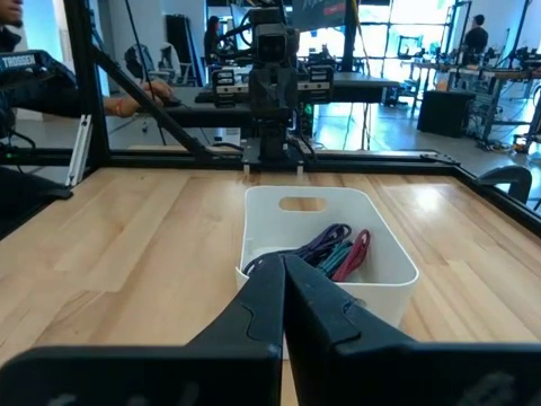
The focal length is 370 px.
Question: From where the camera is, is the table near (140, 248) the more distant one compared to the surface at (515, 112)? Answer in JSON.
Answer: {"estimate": false}

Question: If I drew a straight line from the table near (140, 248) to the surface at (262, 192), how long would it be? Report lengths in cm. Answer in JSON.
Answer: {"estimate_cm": 16.9}

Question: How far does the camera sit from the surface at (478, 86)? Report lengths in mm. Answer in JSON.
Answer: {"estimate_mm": 4718}

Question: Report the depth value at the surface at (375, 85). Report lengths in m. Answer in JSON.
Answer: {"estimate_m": 1.119}

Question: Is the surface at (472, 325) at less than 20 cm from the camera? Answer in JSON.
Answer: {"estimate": false}

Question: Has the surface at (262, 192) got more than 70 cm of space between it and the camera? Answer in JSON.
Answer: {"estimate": false}

